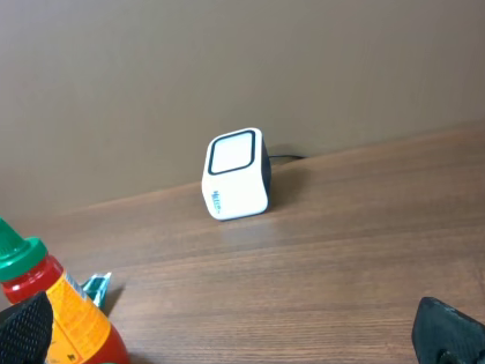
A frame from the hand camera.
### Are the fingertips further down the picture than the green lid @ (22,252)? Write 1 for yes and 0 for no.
1.

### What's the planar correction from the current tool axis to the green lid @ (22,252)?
Move the gripper 16.2 centimetres left and 10.0 centimetres down.

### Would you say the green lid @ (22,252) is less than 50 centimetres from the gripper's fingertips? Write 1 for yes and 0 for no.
1

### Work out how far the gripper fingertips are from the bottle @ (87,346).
That's about 26.8 centimetres.

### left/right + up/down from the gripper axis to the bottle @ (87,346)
To line the gripper up with the bottle @ (87,346) in its own frame, it should move 12.2 centimetres left and 18.5 centimetres down.

